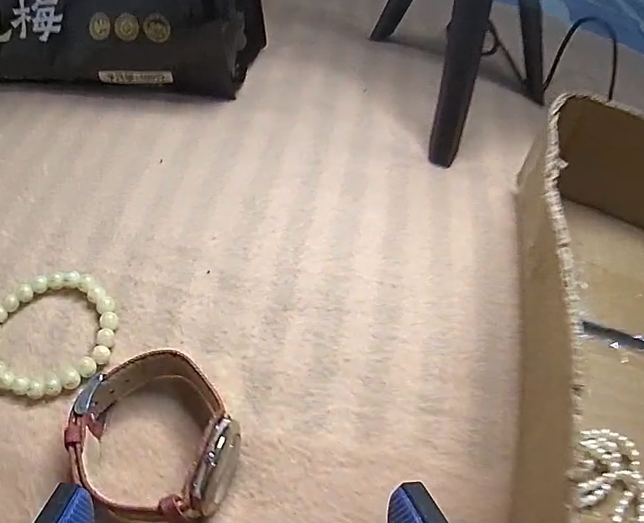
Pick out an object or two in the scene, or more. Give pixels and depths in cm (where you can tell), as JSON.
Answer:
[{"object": "pearl necklace", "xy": [613, 485]}, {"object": "brown leather watch", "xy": [150, 508]}, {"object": "cardboard box", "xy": [545, 344], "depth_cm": 16.5}]

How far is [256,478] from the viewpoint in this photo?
164mm

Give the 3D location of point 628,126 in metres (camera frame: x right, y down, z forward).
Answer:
(0.152, -0.072, 0.218)

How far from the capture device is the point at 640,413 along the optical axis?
0.609ft

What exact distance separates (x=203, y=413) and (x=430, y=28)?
0.33m

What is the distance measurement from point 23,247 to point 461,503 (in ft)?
0.71

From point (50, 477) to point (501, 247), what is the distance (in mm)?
218

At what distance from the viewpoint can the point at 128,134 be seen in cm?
26.4

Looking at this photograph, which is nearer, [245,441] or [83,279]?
[245,441]

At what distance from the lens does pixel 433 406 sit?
0.609ft

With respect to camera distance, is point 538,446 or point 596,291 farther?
point 596,291

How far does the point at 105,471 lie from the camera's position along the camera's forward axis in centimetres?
15.8

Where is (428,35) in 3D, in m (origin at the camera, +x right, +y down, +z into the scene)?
(0.084, -0.172, 0.360)

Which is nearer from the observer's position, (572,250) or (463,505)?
(463,505)

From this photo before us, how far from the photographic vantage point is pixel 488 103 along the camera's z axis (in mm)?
315

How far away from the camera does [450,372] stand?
195 millimetres

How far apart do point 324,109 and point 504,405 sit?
0.608 feet

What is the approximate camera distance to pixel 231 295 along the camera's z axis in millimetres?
207
